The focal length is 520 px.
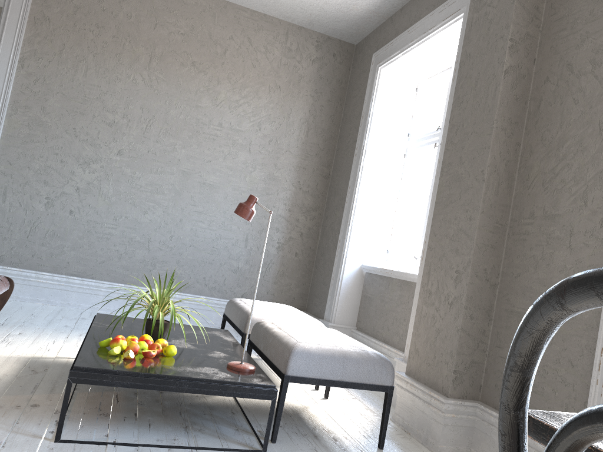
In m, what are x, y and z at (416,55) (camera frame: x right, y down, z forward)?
(0.80, -1.48, 4.52)

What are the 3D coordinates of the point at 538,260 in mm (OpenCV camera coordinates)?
(1064, 171, 2588)

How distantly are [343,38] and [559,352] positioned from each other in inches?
172

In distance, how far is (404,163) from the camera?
503 cm

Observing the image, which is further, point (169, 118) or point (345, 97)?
point (345, 97)

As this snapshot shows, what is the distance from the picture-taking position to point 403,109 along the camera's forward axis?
507 cm

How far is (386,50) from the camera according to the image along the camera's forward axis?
4.90 m

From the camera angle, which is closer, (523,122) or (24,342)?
(523,122)

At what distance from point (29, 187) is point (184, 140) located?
145cm

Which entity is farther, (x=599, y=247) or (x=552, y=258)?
(x=552, y=258)

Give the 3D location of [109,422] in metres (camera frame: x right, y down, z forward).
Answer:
(-0.95, 0.87, 2.30)

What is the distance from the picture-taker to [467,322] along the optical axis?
9.05 feet

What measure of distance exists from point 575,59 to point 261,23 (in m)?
3.68

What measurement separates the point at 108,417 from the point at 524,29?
9.52 feet

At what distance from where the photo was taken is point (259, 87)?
547cm

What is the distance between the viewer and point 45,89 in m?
4.80

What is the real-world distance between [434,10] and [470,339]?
8.74ft

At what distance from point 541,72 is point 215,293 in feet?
12.2

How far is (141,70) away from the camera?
16.6ft

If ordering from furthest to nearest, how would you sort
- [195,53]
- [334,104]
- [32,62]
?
[334,104], [195,53], [32,62]

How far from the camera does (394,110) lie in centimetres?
504

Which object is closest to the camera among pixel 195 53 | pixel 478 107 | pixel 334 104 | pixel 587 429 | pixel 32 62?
pixel 587 429

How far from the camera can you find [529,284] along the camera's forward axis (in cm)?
262
